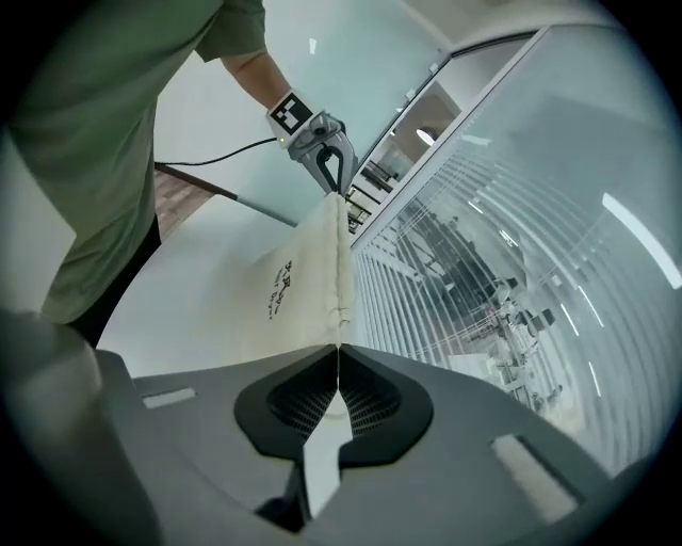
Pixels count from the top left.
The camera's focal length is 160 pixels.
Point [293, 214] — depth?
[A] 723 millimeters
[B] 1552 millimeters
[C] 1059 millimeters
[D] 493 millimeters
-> B
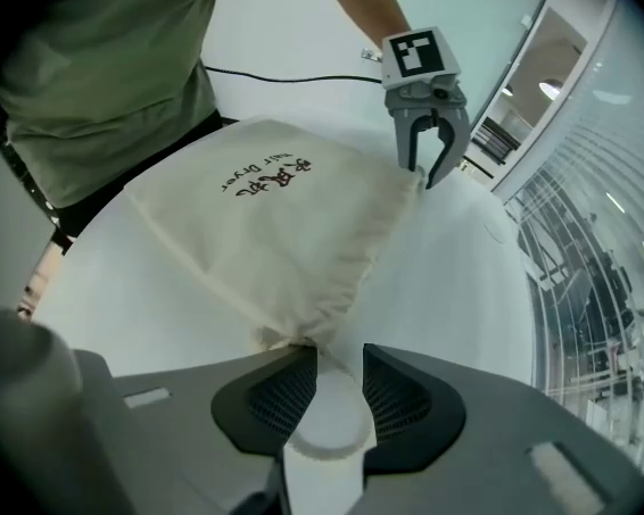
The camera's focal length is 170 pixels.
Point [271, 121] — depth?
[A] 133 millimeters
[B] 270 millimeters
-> B
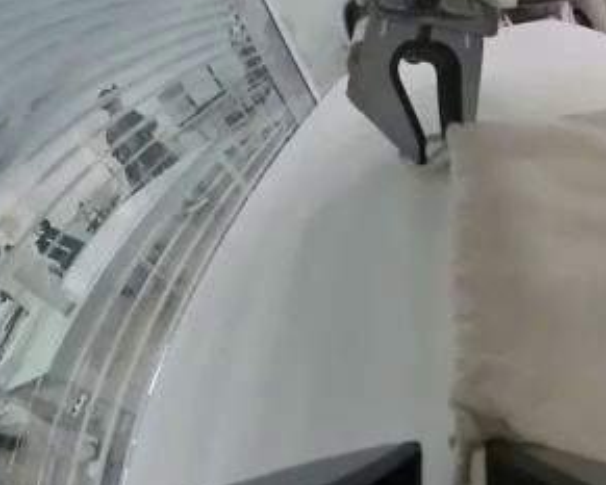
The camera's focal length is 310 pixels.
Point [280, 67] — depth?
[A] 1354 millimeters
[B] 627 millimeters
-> B
